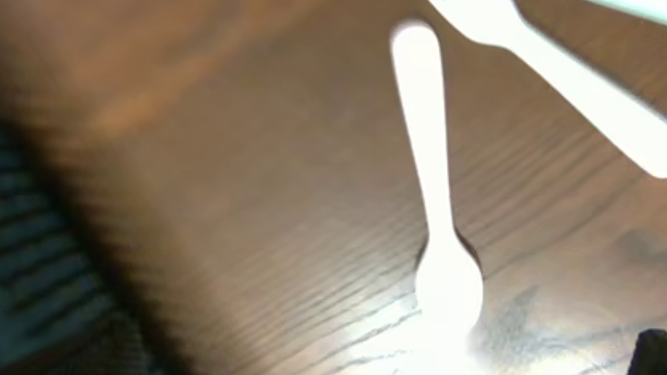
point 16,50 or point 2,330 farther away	point 16,50
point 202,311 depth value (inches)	12
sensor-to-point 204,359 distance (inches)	12
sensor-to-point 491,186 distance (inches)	10
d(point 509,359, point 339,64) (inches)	7
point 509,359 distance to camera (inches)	11
